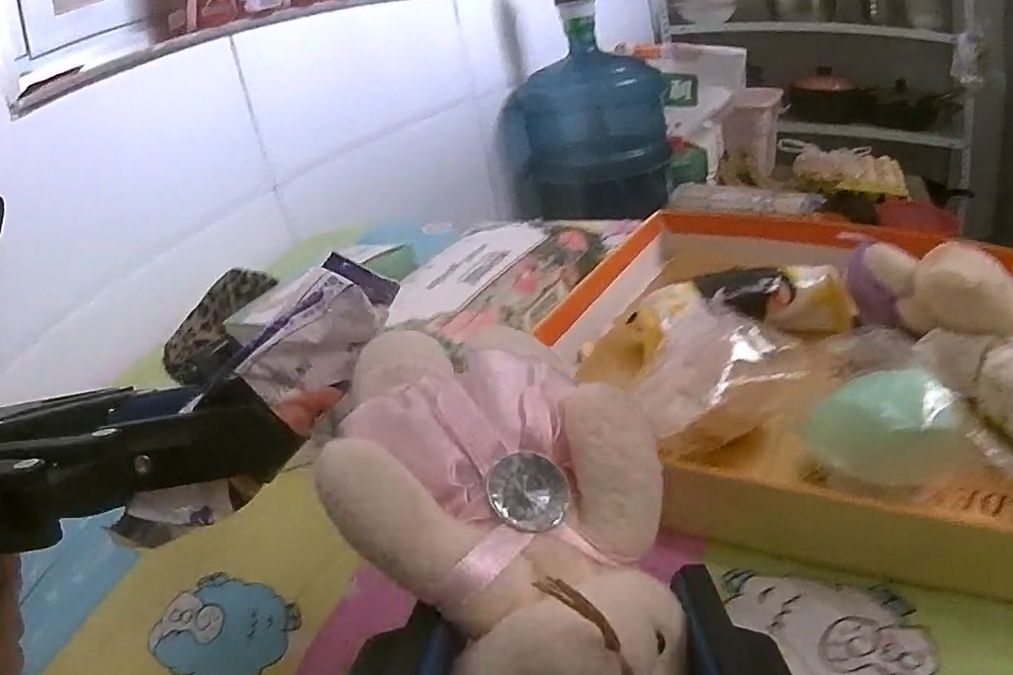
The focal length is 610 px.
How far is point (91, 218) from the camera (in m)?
0.389
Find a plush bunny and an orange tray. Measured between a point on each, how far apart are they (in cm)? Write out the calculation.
Plush bunny: at (501, 509), depth ≈ 10.3 cm
Orange tray: at (956, 570), depth ≈ 15.6 cm
Gap across the image ≈ 13.4 cm
Depth gap = 15.6 − 10.3 = 5.3 cm
Total distance = √(gap across the image² + depth gap²) = √(13.4² + 5.3²) = 14.4 cm
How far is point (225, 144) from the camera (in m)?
0.508
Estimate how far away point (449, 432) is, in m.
0.109
